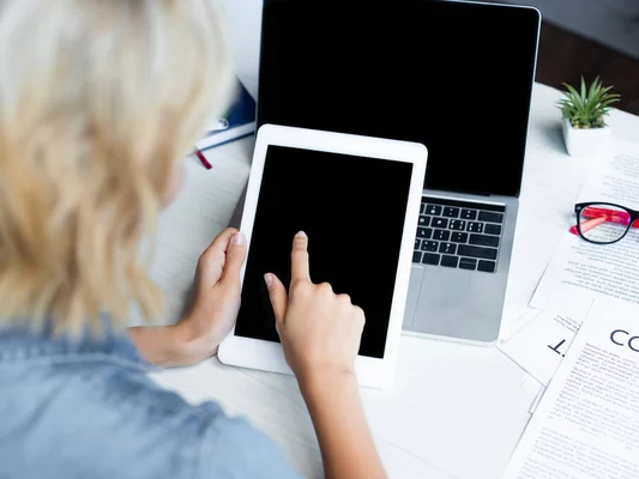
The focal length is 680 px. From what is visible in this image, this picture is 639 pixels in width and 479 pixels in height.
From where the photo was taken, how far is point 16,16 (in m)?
0.42

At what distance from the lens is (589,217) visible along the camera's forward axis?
889 millimetres

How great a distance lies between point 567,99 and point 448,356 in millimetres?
442

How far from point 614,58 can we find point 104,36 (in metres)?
2.03

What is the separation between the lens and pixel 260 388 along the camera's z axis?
777 mm

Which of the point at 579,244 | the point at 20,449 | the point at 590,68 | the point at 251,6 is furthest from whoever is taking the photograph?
the point at 590,68

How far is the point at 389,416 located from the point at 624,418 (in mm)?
247

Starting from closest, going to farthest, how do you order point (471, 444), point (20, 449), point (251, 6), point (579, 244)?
point (20, 449) → point (471, 444) → point (579, 244) → point (251, 6)

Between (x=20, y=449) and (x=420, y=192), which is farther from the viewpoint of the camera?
(x=420, y=192)

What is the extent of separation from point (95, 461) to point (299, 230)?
1.25ft

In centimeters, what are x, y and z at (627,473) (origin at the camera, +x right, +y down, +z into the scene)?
(31, 24, 69)

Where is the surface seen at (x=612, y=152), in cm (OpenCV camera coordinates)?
(41, -12, 96)

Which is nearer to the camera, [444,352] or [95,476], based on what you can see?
[95,476]

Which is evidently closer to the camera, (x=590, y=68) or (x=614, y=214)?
(x=614, y=214)

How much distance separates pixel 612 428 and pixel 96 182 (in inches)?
22.6

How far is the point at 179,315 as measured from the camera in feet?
2.76

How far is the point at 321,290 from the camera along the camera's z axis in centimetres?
78

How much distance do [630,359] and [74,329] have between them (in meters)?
0.59

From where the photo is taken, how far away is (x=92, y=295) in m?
0.52

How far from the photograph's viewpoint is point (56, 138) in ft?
1.47

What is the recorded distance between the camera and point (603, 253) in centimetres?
86

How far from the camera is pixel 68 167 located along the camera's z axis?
0.46m

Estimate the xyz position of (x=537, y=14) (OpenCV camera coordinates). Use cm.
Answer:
(26, -27, 81)
